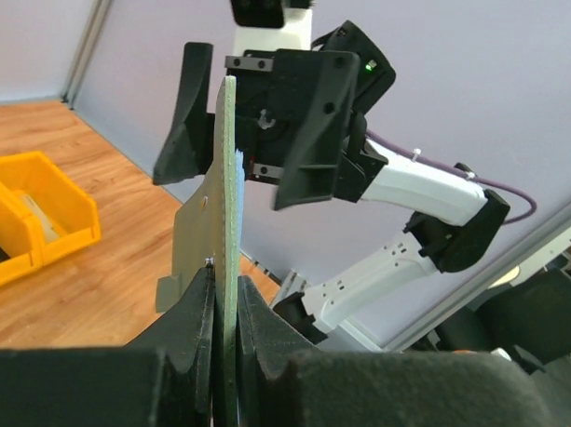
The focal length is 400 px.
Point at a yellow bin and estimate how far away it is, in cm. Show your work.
Position in the image: (24, 172)
Edge pixels: (16, 154), (80, 249)
Size in pixels = √((80 − 16)² + (249 − 154)²) = 115 px
True size ≈ 18.5 cm
Depth = focal length × true size ÷ size in pixels = 400 × 18.5 ÷ 115 = 64.3 cm
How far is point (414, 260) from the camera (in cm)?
55.8
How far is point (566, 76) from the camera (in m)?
0.65
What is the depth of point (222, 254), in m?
0.11
